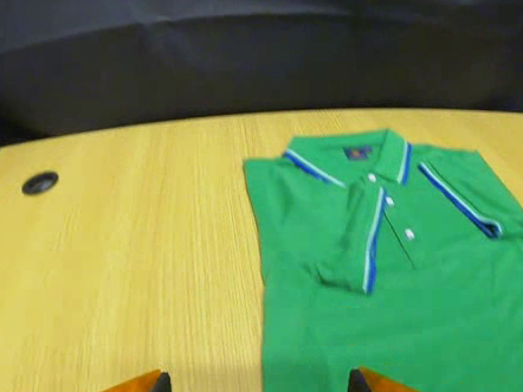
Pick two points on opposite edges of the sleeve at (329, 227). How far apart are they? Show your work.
Physical size ≈ 11.3 cm
Edge pixels: (256, 221), (377, 231)
Size in the image = sqrt((377 - 256)^2 + (231 - 221)^2) = 121 px
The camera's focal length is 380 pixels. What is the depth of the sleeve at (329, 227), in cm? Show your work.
Depth = focal length * physical size / size in the image = 380 * 11.3 / 121 = 35.5 cm
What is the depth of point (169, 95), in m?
0.522
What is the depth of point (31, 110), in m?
0.480
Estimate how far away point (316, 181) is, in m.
0.408
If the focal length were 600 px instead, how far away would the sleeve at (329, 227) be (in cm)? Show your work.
Depth = focal length * physical size / size in the image = 600 * 11.3 / 121 = 56.0 cm
